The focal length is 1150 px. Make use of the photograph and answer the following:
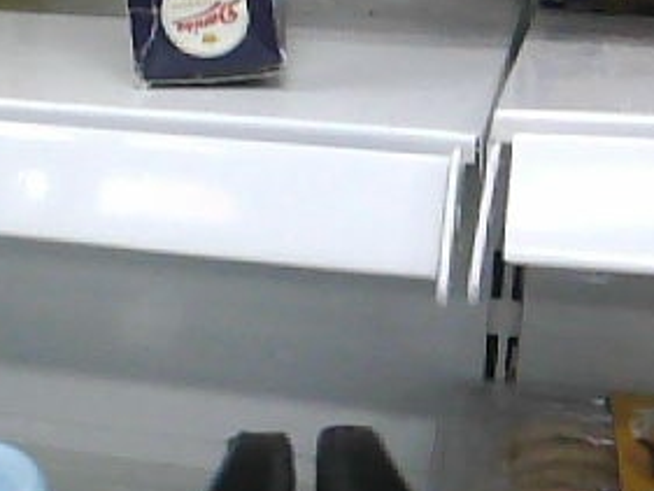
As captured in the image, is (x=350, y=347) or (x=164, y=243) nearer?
(x=164, y=243)

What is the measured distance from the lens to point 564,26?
1.454 feet

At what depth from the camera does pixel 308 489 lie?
0.62 meters

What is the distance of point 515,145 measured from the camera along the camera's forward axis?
0.25 meters

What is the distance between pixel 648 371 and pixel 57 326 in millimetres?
353

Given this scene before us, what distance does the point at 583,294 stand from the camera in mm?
638

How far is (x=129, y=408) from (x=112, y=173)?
45.9 cm

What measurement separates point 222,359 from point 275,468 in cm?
59.7

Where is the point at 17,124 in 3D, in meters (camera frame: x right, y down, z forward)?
(-0.078, -0.031, 0.288)

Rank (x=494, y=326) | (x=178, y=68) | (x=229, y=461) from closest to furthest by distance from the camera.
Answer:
1. (x=229, y=461)
2. (x=178, y=68)
3. (x=494, y=326)

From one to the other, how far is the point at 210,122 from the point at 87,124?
0.03m

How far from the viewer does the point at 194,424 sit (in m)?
0.71

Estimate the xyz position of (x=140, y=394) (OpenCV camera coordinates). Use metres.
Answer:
(-0.116, 0.093, 0.716)

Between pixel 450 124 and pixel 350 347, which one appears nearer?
pixel 450 124

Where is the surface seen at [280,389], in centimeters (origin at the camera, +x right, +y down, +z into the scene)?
(-2.8, 8.7, 69.5)

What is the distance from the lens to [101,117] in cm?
28.8

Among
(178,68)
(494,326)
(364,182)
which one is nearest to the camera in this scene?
(364,182)

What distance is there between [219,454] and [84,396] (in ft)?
0.31

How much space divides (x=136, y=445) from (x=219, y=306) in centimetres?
11.1

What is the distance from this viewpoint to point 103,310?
2.323ft

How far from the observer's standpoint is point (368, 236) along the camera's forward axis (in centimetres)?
27.1

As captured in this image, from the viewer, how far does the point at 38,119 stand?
29.0 cm

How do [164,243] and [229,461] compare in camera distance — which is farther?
[164,243]
